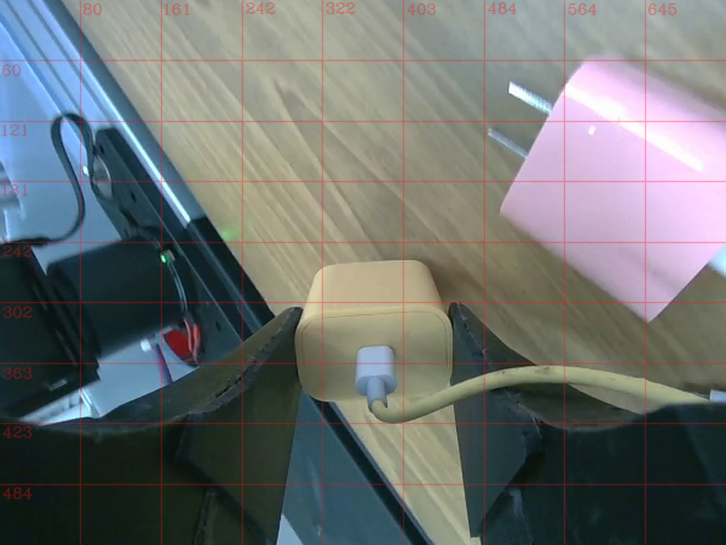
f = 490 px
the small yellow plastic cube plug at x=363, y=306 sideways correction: left 0.3 cm
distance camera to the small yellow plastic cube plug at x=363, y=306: 13.2 cm
